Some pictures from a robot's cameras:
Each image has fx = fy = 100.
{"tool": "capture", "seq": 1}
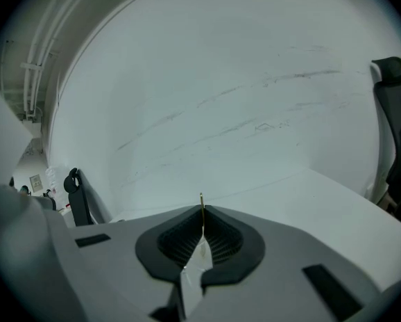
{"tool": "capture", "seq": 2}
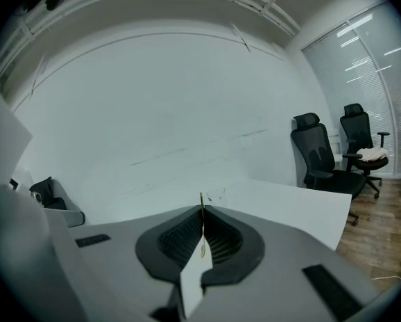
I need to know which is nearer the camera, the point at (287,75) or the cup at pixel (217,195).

The cup at pixel (217,195) is nearer.

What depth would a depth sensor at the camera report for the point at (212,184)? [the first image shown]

Estimated at 35.2 cm.

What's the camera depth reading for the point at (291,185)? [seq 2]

Estimated at 88.4 cm.

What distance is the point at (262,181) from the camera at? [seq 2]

I'd say 58.0 cm.

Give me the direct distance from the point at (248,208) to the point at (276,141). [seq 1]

Approximately 24.2 cm.

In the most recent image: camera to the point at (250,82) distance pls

Its depth is about 75.8 cm.

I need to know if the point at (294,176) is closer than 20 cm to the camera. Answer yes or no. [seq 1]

No

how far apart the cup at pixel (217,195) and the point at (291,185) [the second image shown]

Just about 104.1 cm.

